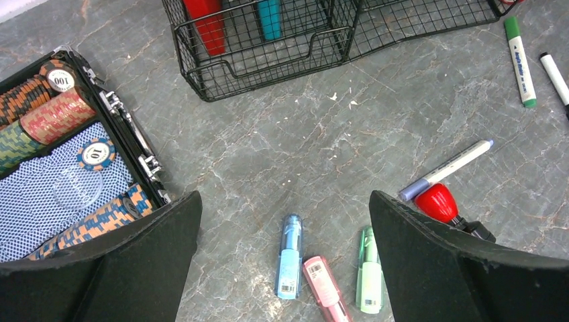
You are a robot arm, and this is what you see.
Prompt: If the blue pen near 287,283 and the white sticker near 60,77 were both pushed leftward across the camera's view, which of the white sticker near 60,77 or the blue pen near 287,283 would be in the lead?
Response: the white sticker

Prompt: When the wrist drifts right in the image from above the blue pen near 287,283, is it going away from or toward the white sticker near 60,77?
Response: away from

